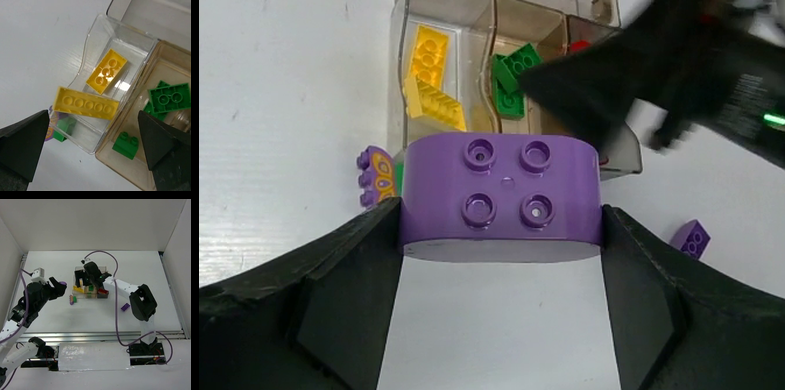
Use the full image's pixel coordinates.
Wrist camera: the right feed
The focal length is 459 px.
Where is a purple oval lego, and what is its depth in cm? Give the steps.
Pixel: (500, 200)
Endpoints: (402, 197), (600, 197)
Span in the image = 600 - 402 = 198 px
Real span: about 5.8 cm
Distance from the camera = focal length * real span / span in the image = 459 * 5.8 / 198 = 13.4 cm
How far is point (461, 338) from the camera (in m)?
0.39
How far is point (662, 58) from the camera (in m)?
0.21
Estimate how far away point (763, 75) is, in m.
0.22
